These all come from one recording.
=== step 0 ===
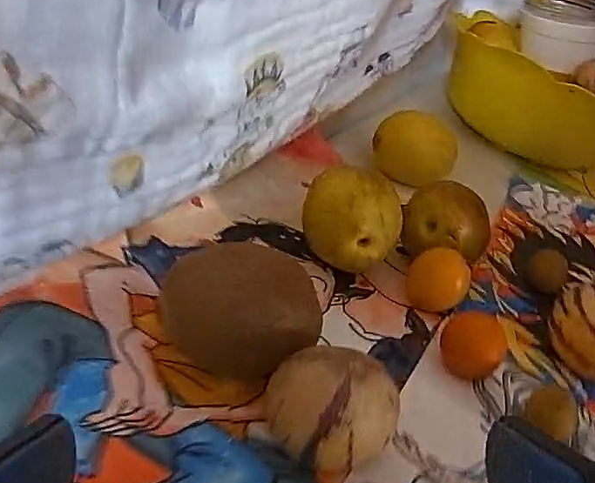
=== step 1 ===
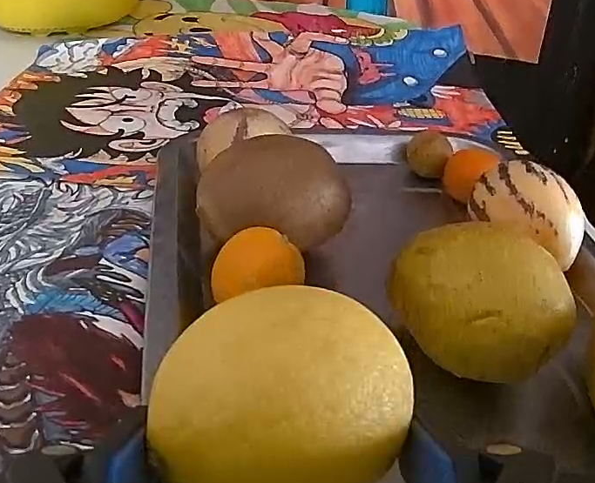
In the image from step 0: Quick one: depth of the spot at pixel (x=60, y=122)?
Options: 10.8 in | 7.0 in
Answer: 7.0 in
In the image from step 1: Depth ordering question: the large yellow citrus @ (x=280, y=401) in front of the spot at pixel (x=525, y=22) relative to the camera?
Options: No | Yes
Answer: Yes
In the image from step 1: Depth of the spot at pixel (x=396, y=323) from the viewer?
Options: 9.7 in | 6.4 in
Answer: 9.7 in
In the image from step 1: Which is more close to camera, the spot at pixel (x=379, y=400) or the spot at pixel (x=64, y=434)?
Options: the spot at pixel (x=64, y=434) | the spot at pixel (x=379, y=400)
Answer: the spot at pixel (x=379, y=400)
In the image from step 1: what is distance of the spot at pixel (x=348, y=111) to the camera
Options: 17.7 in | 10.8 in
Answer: 17.7 in
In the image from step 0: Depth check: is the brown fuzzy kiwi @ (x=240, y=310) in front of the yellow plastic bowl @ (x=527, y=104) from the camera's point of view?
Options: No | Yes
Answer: Yes
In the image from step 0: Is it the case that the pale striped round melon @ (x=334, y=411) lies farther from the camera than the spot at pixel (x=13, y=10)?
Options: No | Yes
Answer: Yes
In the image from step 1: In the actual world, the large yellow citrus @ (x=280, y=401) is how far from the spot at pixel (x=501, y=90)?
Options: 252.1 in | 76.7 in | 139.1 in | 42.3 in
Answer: 42.3 in
